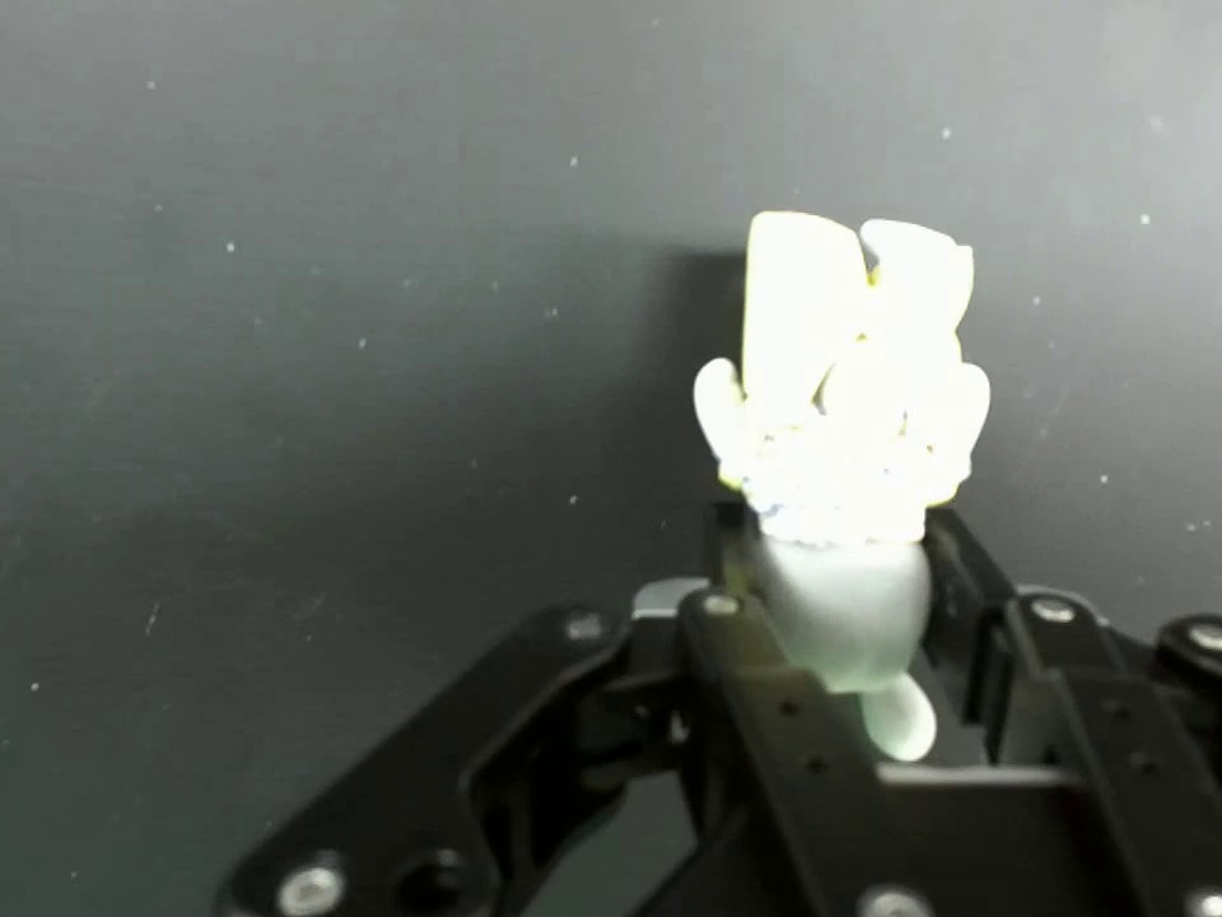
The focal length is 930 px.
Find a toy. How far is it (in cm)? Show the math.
Position in the image: (847, 395)
Endpoints: (718, 460), (950, 498)
Span in pixels = √((950 - 718)² + (498 - 460)²) = 235 px
Physical span ≈ 4.1 cm
Depth = focal length × physical span / span in pixels = 930 × 4.1 / 235 = 16.2 cm
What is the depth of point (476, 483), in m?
0.196
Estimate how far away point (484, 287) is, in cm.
18.5
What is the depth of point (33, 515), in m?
0.188
